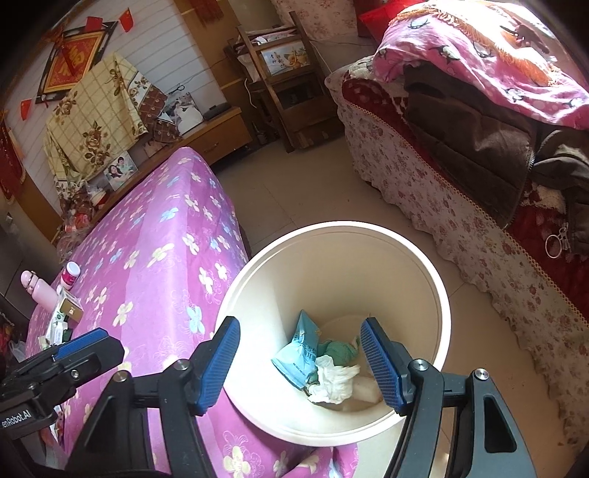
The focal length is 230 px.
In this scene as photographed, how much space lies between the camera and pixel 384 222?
72.9 centimetres

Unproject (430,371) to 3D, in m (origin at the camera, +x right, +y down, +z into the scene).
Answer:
(0.049, 0.041, 0.065)

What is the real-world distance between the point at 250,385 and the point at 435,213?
21.15 inches

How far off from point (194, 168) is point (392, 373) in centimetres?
61.3

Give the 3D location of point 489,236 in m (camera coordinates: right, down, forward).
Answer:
(0.360, -0.043, 0.313)

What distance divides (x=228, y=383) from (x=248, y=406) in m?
0.033

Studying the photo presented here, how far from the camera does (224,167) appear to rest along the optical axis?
1.519m

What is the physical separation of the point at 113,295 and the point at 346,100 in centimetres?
64.3

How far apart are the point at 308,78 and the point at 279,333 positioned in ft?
4.512

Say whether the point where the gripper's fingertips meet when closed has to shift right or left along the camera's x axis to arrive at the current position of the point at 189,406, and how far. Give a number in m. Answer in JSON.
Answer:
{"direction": "left", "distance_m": 0.037}

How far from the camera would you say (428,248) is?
1.985ft

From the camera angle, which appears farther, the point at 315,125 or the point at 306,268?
the point at 315,125

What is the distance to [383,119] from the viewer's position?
0.429 m

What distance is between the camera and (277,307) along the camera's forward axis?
35.8 cm

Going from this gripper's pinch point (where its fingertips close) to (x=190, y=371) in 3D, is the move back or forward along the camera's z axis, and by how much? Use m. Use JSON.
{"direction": "back", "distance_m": 0.060}

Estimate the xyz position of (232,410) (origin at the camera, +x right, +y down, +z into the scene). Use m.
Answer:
(-0.066, 0.152, 0.184)

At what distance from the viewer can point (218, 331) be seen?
0.321 ft

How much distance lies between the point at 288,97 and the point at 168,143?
0.845 metres

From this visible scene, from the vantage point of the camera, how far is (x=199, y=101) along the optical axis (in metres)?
1.219

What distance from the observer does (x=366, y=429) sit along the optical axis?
0.142 m

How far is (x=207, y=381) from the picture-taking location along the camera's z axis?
7.0 cm

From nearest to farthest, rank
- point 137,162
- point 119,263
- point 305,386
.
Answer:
1. point 119,263
2. point 305,386
3. point 137,162

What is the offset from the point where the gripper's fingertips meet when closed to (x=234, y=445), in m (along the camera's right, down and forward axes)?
(-0.057, 0.127, 0.013)

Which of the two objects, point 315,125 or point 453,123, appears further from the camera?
point 315,125

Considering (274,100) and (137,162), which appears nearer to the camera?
(274,100)

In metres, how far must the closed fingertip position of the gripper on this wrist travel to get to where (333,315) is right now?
0.314

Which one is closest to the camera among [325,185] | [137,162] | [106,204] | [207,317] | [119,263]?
[207,317]
